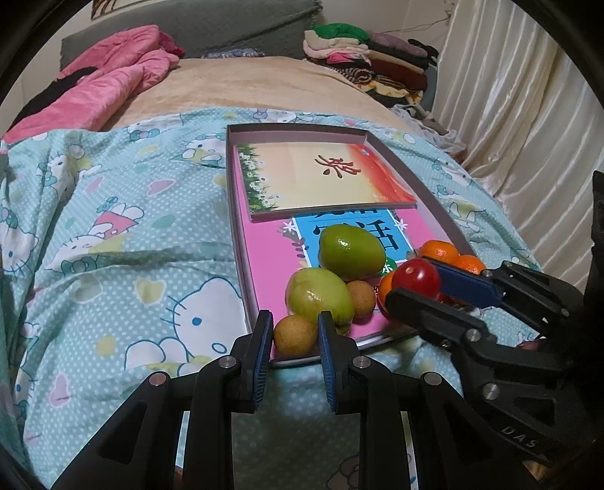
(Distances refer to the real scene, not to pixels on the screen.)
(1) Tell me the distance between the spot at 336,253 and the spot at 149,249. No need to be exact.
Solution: Around 14 centimetres.
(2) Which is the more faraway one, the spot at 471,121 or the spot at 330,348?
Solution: the spot at 471,121
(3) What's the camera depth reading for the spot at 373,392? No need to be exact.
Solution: Its depth is about 6 centimetres.
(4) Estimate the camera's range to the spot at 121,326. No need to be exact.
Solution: 13 centimetres or so.
